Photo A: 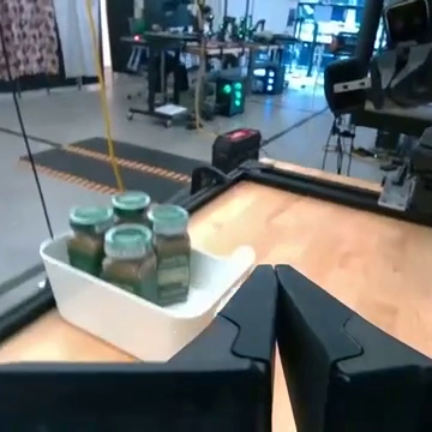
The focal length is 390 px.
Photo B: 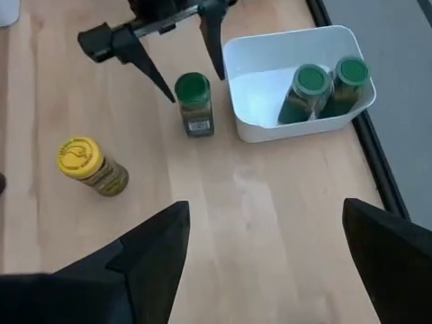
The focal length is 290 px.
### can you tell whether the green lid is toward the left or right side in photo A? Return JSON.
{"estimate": "left"}

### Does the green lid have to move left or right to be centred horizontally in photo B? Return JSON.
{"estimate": "left"}

